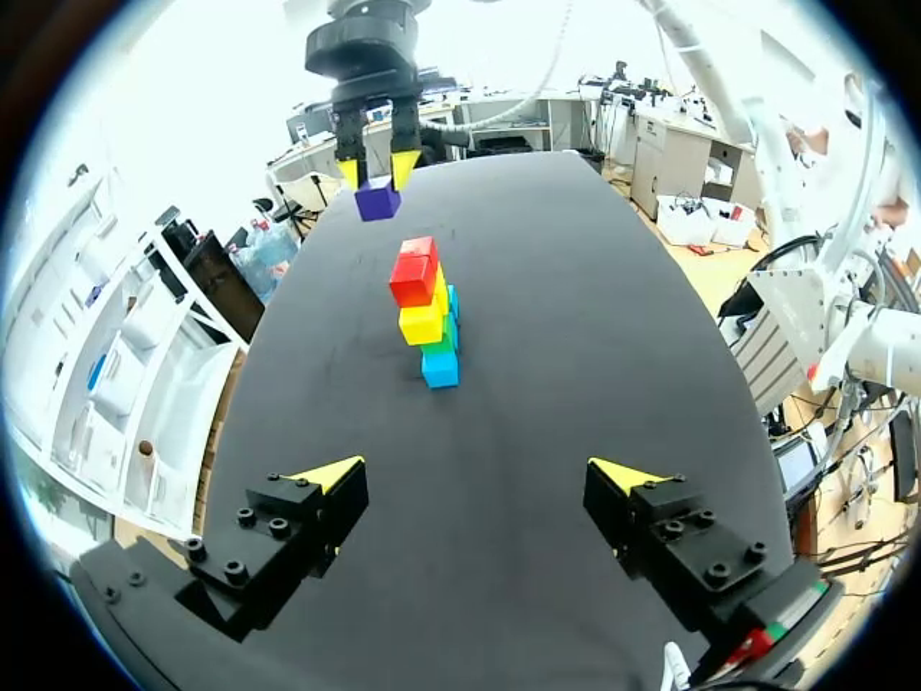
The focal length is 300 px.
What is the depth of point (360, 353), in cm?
35.4
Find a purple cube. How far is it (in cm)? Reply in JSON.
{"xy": [379, 200], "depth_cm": 22.5}
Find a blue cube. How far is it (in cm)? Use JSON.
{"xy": [439, 367], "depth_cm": 28.8}
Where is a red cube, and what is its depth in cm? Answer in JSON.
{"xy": [413, 274], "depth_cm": 23.8}
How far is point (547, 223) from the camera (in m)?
0.47
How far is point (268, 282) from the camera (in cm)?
176.7
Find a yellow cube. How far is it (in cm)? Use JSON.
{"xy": [420, 323], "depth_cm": 25.0}
